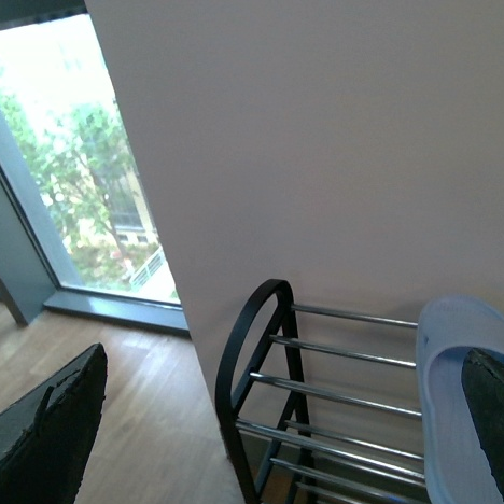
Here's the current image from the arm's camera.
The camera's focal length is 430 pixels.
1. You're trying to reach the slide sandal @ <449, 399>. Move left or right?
Right
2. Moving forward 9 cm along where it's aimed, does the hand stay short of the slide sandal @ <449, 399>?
Yes
